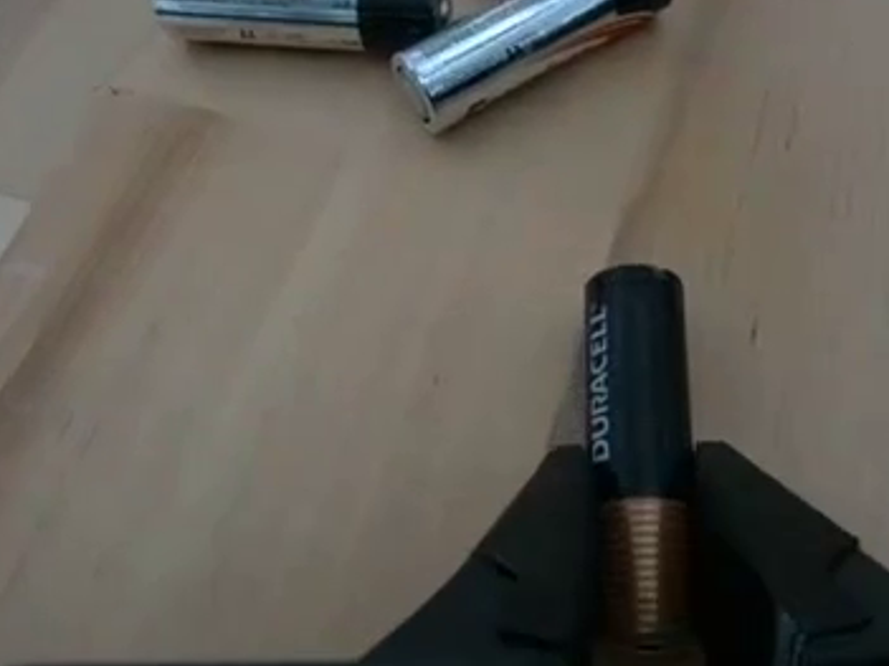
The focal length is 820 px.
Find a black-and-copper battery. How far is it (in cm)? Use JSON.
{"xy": [634, 343], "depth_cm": 10.7}
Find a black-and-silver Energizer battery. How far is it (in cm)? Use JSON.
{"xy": [578, 8], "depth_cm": 13.7}
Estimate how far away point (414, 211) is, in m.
0.13
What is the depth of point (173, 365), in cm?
12.3
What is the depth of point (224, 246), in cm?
13.1
